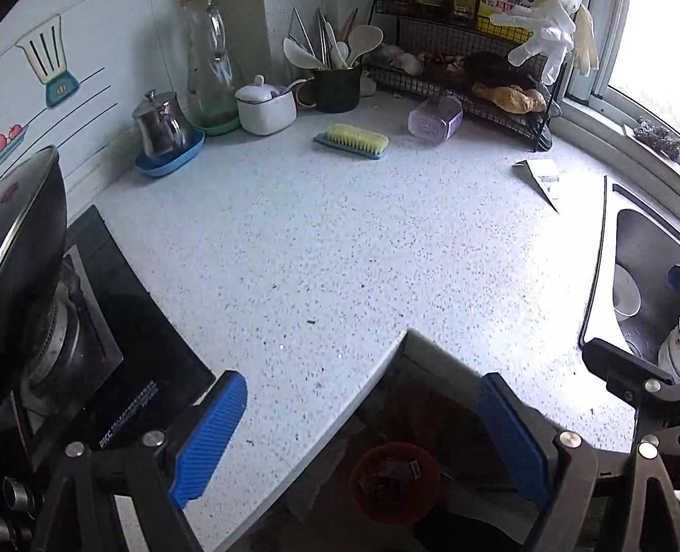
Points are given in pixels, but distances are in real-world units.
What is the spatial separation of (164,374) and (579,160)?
0.686 meters

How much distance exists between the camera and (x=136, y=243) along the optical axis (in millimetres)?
336

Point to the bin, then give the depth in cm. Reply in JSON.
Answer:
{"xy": [395, 481], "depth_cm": 73.1}

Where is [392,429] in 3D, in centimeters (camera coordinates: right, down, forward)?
(13.0, 39.1, 72.1)

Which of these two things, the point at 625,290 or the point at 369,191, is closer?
the point at 369,191

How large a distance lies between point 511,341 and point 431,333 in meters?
0.074

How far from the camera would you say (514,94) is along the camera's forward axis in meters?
0.368

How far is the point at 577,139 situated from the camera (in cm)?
44.6

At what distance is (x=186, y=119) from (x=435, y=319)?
0.485 m

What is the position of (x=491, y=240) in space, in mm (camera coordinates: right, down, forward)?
(162, -39, 307)

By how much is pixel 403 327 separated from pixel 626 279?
541 mm

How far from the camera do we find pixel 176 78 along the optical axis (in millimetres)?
438

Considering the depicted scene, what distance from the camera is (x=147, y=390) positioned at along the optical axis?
0.729 feet

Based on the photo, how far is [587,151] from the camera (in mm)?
443

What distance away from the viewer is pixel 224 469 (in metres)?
0.191

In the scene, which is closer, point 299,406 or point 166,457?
point 166,457

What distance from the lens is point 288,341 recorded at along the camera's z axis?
0.254 metres

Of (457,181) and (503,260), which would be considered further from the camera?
(457,181)
